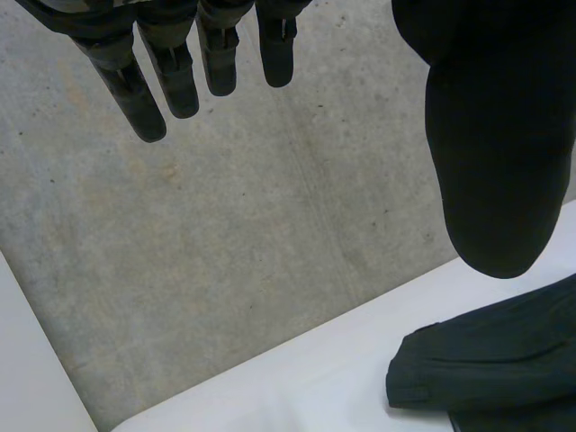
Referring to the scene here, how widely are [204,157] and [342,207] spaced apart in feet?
0.976

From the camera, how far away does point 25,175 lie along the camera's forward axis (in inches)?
24.14

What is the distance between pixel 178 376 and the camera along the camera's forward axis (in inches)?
27.56

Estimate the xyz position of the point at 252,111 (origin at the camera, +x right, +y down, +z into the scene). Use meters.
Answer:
(-0.071, -0.211, 0.689)

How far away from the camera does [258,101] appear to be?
0.690 metres

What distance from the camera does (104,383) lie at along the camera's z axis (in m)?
0.671

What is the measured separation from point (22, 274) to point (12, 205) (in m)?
0.125

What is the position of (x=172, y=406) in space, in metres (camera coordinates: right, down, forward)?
(-0.221, 0.356, 0.665)

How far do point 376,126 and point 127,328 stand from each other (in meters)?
0.643

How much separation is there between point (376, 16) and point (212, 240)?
0.571 m

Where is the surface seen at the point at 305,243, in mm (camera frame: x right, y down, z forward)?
(35, 51, 734)

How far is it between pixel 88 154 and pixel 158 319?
0.335 m

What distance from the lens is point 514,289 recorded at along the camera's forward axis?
2.111 feet

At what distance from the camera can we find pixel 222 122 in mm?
679

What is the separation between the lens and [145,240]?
0.665 metres

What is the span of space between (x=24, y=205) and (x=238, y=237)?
0.381 m

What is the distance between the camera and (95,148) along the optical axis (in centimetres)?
63.4

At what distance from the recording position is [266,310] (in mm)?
727
